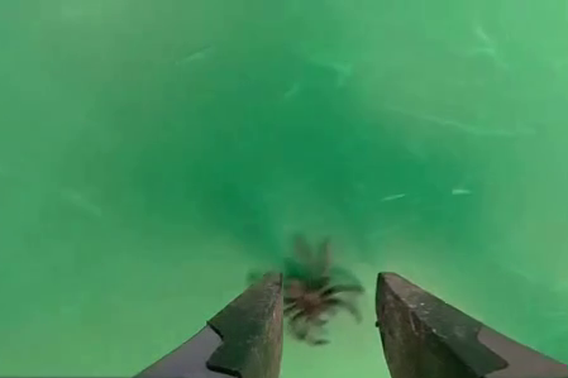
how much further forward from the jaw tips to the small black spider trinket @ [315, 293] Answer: Close to 0.015 m.
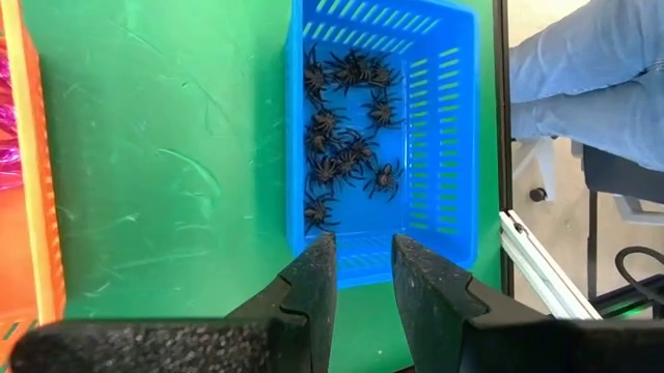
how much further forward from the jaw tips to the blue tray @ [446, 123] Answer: Close to 0.116 m.
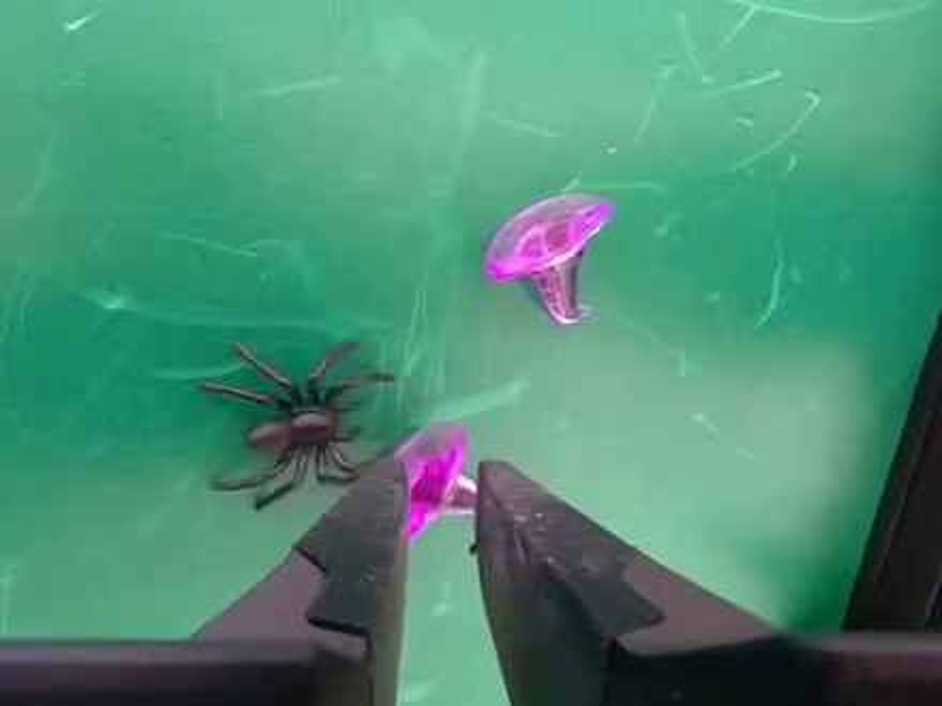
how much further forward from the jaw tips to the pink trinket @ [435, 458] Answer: Close to 0.020 m.
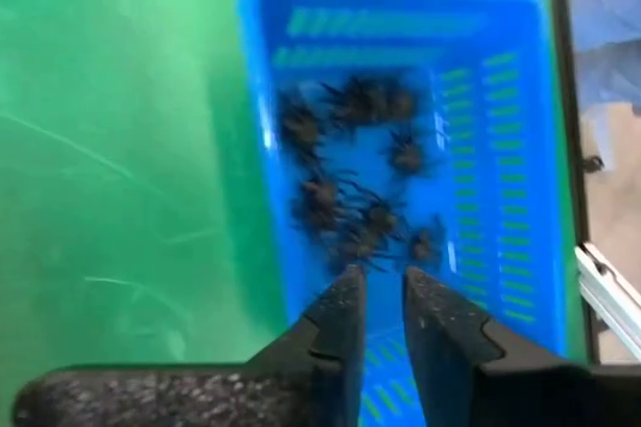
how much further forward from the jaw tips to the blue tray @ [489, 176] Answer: Close to 0.073 m.
